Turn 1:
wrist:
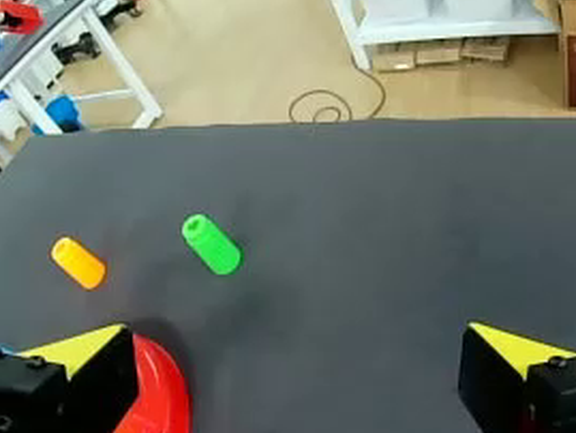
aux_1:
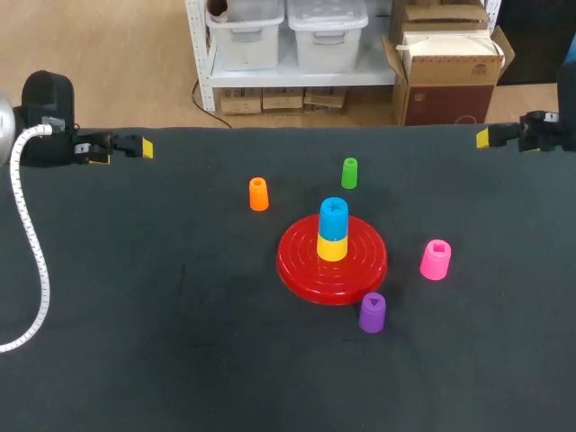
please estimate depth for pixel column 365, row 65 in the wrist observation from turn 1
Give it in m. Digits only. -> 1.72
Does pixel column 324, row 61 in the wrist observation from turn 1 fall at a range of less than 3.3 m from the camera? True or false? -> True.
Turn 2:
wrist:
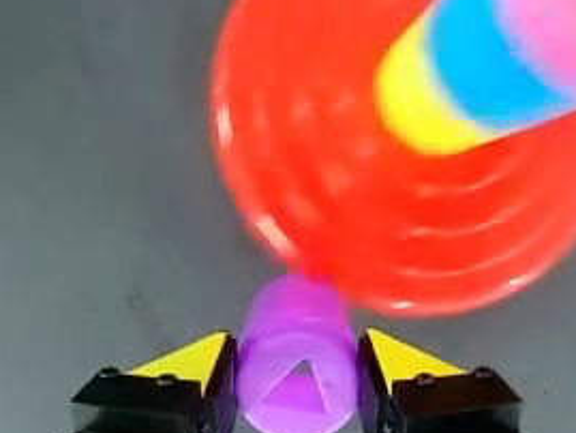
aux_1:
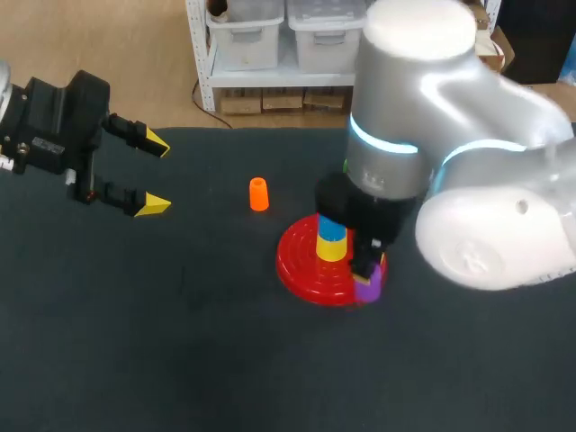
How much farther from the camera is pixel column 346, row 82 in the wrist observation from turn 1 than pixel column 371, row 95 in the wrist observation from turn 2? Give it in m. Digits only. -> 1.60
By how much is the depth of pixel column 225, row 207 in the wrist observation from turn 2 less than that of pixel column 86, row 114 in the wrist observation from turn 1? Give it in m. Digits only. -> 2.52
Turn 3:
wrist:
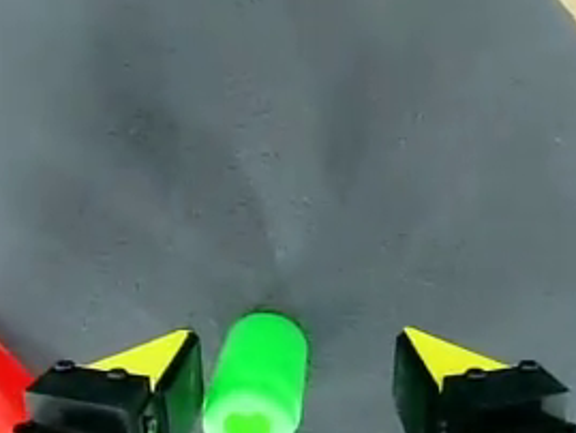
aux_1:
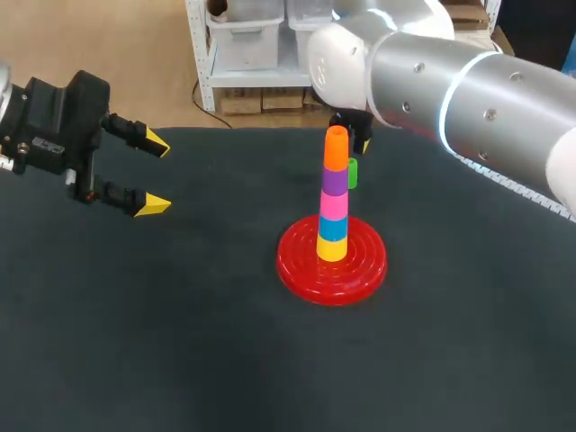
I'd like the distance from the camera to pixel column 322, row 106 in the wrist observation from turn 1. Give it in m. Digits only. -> 1.72
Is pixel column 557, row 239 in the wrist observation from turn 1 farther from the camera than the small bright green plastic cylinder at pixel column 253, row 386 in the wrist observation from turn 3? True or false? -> True.
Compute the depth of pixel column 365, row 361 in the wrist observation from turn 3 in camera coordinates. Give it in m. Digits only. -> 0.15
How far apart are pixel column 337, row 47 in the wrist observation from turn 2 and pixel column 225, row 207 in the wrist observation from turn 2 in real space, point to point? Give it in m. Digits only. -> 0.07
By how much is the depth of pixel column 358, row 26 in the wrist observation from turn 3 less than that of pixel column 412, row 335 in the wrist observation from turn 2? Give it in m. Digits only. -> 0.04
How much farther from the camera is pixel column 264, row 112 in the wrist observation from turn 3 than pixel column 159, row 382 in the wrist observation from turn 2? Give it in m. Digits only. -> 0.06
